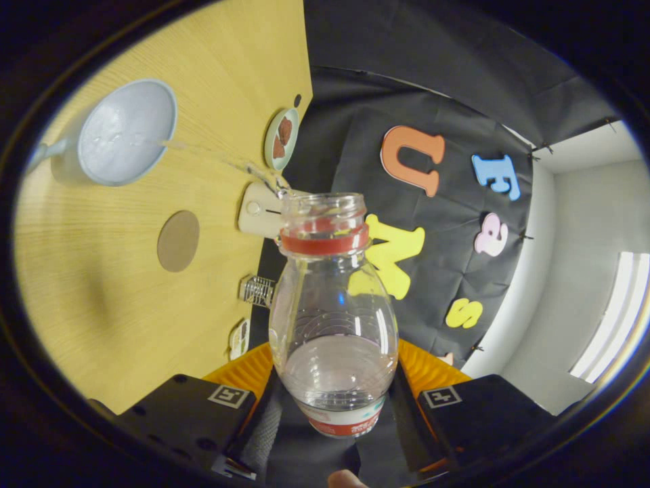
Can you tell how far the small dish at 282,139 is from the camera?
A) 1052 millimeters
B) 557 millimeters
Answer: B)
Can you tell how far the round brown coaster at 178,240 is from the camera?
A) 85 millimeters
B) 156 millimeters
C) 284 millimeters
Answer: C)
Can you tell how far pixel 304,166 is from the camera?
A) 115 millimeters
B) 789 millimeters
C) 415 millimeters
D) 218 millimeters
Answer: B)
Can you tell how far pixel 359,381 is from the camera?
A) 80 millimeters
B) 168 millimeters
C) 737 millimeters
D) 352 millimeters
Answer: A)
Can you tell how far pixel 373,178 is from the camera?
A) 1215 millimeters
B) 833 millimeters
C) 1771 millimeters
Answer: B)
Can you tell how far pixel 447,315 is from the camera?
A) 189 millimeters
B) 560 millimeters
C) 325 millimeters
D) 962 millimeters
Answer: D)
